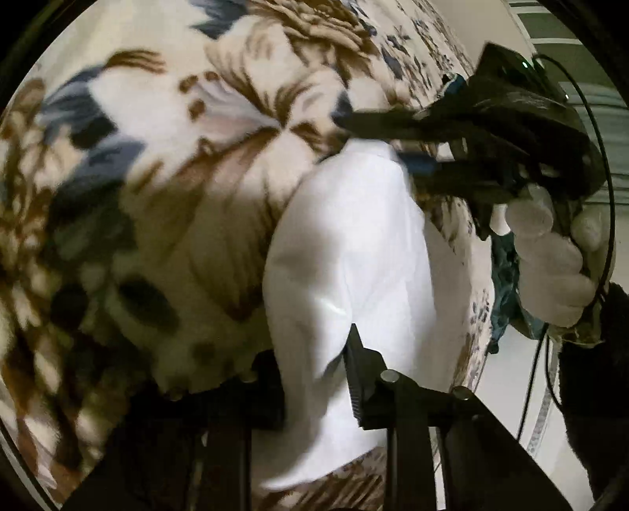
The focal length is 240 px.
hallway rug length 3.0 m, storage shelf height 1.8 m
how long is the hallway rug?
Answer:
3.0 m
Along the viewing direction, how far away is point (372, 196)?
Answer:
13.3 centimeters
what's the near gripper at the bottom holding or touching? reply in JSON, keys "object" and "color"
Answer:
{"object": "cloth", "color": "white"}
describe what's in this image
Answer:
A wrist-camera view of two black grippers at a white cloth on a surface covered in floral fabric, with a person's hand on the gripper at the right.
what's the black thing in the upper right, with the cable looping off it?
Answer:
It looks like another hand-held gripper, with a person's hand on it.
